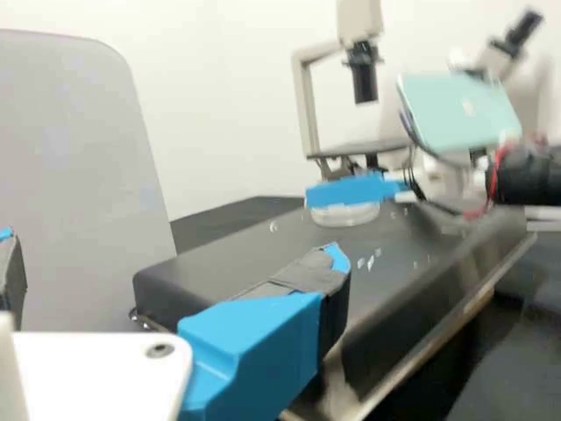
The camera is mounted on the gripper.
Along the viewing direction, how far away is the black slab @ [264, 254] in inches? Round it. Answer: 15in
